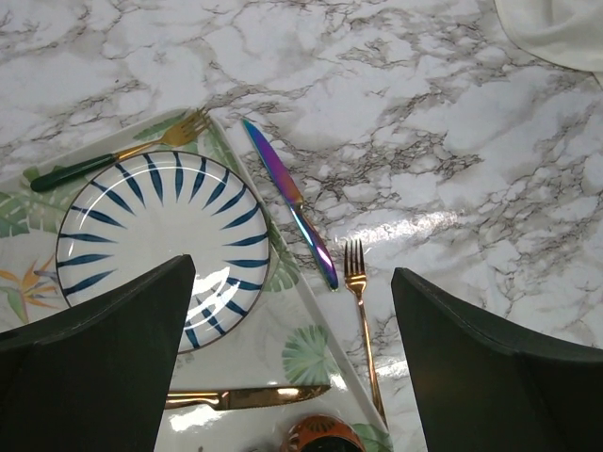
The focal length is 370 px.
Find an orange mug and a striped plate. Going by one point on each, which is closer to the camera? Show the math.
Orange mug: at (321, 432), depth ≈ 32.4 cm
Striped plate: at (164, 204), depth ≈ 37.9 cm
Comparison: 32.4 < 37.9
Answer: orange mug
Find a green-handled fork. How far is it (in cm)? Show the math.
Pixel: (183, 132)
Opposite edges: (37, 192), (209, 119)
Span in the image = √((209 - 37)² + (192 - 119)²) = 187 px
Actual span ≈ 18.8 cm
Distance = focal length · actual span / span in the image = 370 · 18.8 / 187 = 37.2 cm
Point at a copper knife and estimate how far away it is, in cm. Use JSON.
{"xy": [273, 395], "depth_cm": 37.0}
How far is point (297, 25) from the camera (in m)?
0.449
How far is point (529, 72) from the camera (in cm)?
48.7
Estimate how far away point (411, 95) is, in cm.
45.6
